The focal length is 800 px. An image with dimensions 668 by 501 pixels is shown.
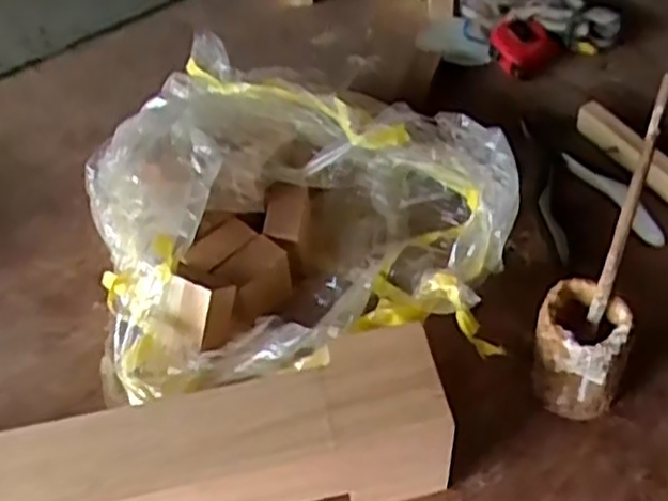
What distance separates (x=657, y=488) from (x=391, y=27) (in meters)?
0.548

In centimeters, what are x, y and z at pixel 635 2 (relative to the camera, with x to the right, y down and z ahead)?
(33.5, -27.5, 87.3)

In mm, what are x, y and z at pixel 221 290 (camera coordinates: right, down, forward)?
(-87, 31, 621)

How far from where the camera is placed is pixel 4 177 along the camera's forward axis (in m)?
0.807

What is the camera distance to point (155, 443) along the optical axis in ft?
1.689

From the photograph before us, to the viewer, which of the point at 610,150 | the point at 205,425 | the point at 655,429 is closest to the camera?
the point at 205,425

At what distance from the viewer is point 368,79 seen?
90.3 cm

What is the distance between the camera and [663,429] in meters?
0.594

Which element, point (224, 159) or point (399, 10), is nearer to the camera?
point (224, 159)

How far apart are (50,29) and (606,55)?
153.6cm

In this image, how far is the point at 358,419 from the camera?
51.4 centimetres

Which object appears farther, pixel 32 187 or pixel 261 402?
pixel 32 187

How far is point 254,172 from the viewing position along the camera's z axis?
2.218 feet

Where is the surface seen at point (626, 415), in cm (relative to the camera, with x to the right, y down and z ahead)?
(22.5, 12.6, 60.6)

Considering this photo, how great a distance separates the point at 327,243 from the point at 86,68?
1.251 feet

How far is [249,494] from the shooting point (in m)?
0.521

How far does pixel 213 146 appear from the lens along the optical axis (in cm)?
65.4

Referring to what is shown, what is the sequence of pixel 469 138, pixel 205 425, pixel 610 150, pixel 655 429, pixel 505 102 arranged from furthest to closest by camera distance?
1. pixel 505 102
2. pixel 610 150
3. pixel 469 138
4. pixel 655 429
5. pixel 205 425

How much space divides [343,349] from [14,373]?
29.7cm

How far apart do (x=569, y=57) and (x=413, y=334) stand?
16.92 inches

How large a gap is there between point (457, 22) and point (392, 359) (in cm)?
49.5

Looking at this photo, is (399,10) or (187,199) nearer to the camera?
(187,199)

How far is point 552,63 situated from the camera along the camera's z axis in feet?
2.724
